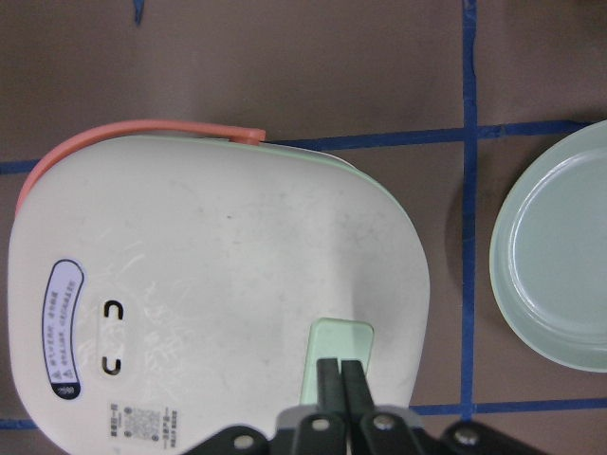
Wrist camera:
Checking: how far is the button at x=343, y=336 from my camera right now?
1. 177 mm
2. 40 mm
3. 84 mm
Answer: 1. 177 mm
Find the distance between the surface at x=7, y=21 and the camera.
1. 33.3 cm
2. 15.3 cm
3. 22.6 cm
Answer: 1. 33.3 cm
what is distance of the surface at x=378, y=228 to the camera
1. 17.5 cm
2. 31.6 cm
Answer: 1. 17.5 cm
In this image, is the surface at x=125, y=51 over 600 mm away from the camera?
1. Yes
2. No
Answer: 2. No
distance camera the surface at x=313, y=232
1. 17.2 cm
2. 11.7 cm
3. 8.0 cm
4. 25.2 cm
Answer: 1. 17.2 cm
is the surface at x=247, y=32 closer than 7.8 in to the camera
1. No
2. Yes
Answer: 1. No
